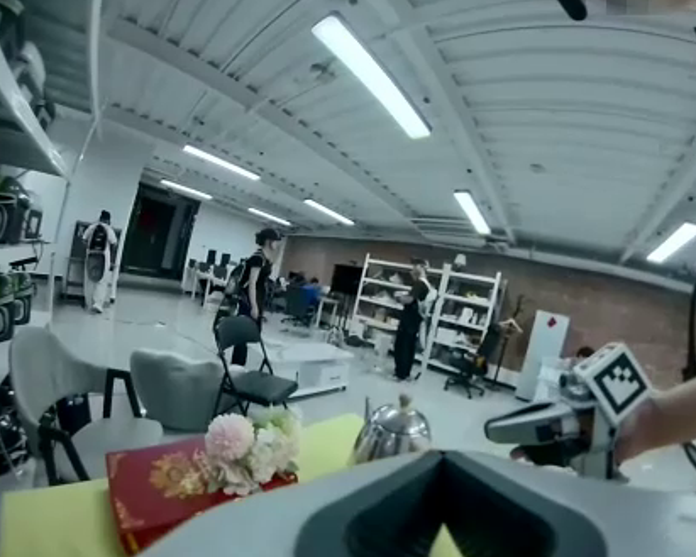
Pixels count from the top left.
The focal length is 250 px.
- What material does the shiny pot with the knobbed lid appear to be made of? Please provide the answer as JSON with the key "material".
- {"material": "metal"}
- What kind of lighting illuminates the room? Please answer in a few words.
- Bright overhead tube-style ceiling lights
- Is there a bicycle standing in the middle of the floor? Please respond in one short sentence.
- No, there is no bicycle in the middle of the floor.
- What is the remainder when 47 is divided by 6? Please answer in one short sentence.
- The remainder is 5.
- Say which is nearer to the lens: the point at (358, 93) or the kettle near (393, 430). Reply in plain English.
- From the camera's viewpoint, the closer of the point at (358, 93) and the kettle near (393, 430) is the kettle near (393, 430).
